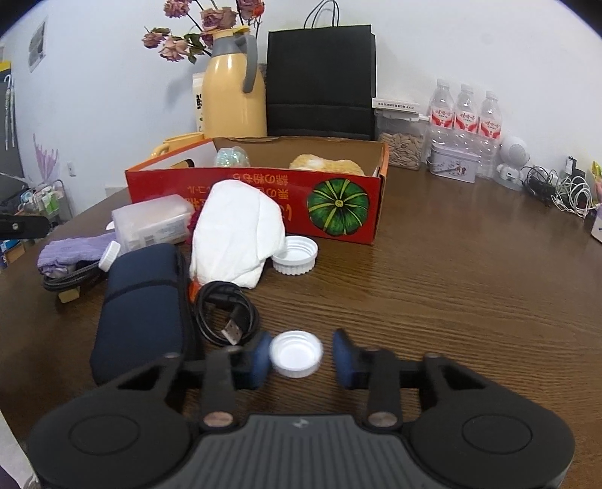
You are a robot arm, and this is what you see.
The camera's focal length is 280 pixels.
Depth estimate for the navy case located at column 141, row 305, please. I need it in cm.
Seen from the camera, the navy case located at column 141, row 305 lies at a depth of 15.9 centimeters.
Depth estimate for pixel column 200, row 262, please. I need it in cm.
Seen from the camera, pixel column 200, row 262 lies at a depth of 21.8 centimeters.
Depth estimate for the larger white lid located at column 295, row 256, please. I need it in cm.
Seen from the camera, the larger white lid located at column 295, row 256 lies at a depth of 22.9 centimeters.
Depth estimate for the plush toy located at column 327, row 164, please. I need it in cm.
Seen from the camera, the plush toy located at column 327, row 164 lies at a depth of 33.2 centimeters.
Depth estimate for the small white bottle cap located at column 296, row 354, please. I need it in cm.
Seen from the camera, the small white bottle cap located at column 296, row 354 lies at a depth of 13.0 centimeters.
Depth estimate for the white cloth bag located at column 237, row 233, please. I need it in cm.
Seen from the camera, the white cloth bag located at column 237, row 233 lies at a depth of 23.1 centimeters.
